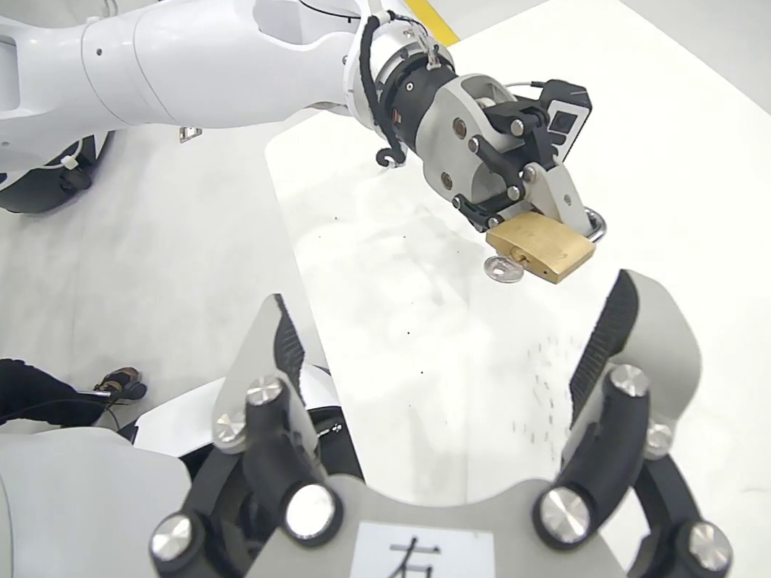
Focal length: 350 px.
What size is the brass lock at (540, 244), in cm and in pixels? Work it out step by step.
Physical size ≈ 4.8 cm
Edges: (502, 222), (580, 267)
Apparent size = √((580 - 502)² + (267 - 222)²) = 90 px
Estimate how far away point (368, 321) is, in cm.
38.8
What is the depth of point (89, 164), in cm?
170.9
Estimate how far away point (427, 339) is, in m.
0.37
